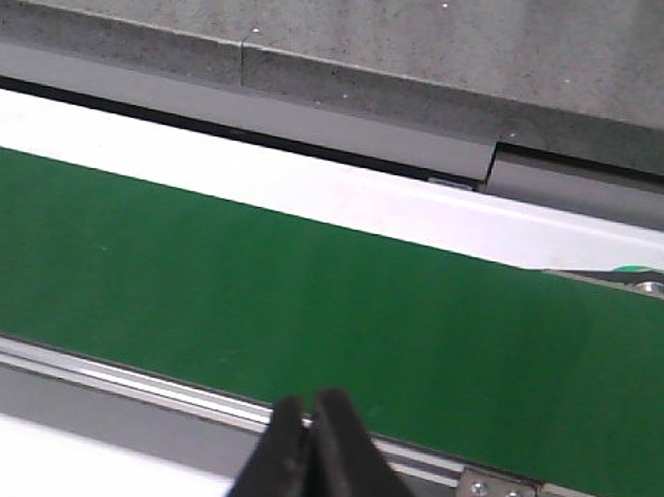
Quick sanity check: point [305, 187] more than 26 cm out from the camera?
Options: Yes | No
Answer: Yes
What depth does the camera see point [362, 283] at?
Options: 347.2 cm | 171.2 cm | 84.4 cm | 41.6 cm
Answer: 41.6 cm
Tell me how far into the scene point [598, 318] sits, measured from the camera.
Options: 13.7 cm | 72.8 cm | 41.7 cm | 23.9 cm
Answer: 41.7 cm
